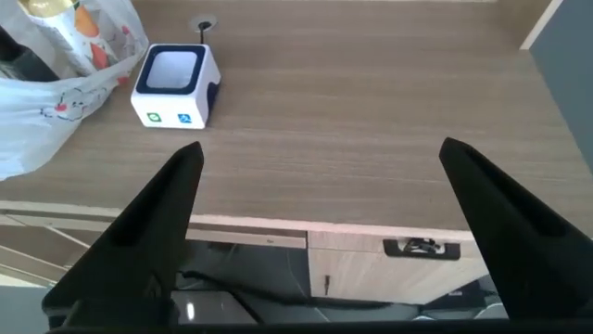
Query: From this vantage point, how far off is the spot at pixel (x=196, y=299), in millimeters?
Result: 944 mm
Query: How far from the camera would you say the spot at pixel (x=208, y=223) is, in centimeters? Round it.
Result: 40 cm
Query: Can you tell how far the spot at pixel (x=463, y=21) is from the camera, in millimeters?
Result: 582 mm
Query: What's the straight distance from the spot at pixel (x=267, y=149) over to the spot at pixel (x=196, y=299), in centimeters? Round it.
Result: 74 cm
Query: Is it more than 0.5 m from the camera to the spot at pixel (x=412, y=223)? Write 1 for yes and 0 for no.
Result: 0
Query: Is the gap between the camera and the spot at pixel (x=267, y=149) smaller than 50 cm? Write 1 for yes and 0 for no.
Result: 1
